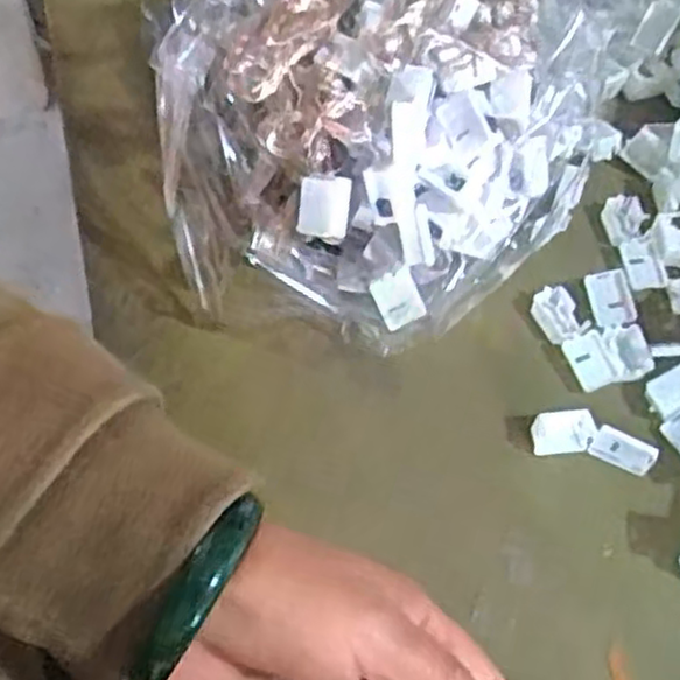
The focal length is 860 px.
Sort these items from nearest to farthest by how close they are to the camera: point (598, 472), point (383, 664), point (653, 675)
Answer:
point (383, 664) → point (653, 675) → point (598, 472)

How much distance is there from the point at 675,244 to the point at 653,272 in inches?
0.78

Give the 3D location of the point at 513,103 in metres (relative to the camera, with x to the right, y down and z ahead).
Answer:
(0.078, -0.107, 0.390)

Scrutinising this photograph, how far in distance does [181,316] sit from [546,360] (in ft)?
0.58

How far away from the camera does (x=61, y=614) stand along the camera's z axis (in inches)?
10.47

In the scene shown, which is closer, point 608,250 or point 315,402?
point 315,402

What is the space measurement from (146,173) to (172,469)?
224 millimetres

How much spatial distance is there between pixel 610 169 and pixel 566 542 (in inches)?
8.35

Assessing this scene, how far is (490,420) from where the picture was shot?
0.40 metres

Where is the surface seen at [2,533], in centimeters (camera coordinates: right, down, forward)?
(-10.4, 6.0, 26.4)

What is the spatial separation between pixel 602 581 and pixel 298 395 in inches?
6.10

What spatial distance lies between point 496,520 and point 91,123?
29.3 cm

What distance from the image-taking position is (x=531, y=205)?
43.1 centimetres

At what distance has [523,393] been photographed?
0.41 meters

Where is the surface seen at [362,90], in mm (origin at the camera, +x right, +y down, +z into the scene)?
(9, -106, 369)

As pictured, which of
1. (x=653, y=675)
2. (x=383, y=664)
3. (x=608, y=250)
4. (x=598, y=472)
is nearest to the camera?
(x=383, y=664)

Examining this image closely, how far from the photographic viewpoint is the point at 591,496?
15.20 inches

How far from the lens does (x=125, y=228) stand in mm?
437

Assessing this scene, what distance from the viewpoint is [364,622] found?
25.5 centimetres

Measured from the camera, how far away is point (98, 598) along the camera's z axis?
26.3 centimetres

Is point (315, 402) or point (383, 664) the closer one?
point (383, 664)

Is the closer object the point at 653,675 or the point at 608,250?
the point at 653,675

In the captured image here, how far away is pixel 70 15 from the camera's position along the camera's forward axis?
511 millimetres
